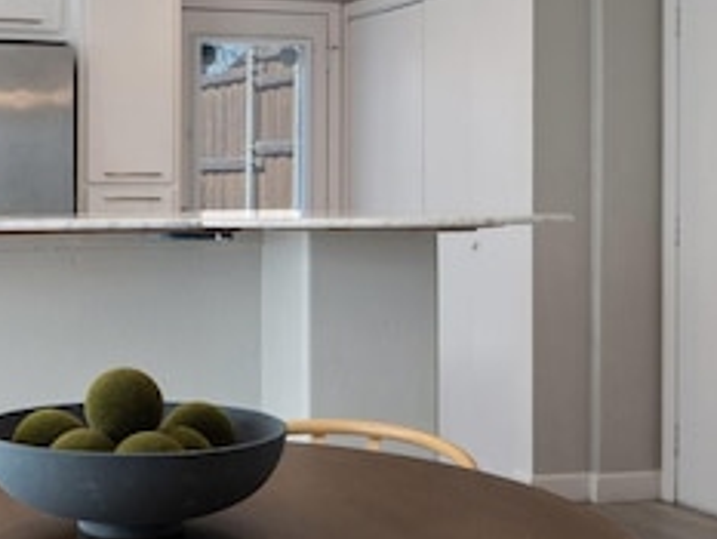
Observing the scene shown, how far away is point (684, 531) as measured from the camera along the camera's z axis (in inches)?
196

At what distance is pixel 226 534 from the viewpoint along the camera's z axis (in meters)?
1.46

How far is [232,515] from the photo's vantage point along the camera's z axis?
1.55 meters

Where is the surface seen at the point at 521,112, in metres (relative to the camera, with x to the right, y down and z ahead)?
(0.58, -0.58, 5.27)

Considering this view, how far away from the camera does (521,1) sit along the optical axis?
522 cm

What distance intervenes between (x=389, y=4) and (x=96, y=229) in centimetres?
357

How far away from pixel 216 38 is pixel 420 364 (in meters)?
3.41

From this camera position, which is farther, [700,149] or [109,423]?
[700,149]

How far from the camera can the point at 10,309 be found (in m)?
2.96

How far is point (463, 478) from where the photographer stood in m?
1.83

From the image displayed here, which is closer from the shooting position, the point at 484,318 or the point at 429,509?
the point at 429,509

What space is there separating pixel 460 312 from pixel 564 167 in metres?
0.79

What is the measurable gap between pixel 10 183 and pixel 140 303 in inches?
92.0

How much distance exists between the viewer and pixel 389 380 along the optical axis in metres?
3.15

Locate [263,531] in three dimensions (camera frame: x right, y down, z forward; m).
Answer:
(-0.10, 0.27, 1.48)

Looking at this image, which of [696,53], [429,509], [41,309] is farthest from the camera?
[696,53]

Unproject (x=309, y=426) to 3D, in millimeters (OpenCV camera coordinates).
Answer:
(-85, 260, 2363)

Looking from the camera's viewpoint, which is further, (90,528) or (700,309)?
(700,309)

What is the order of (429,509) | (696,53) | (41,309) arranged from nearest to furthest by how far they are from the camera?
(429,509)
(41,309)
(696,53)

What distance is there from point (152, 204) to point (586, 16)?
1793mm

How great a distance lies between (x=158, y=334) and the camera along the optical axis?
10.2ft

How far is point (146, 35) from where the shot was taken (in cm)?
549

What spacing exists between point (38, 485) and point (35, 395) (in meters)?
1.71
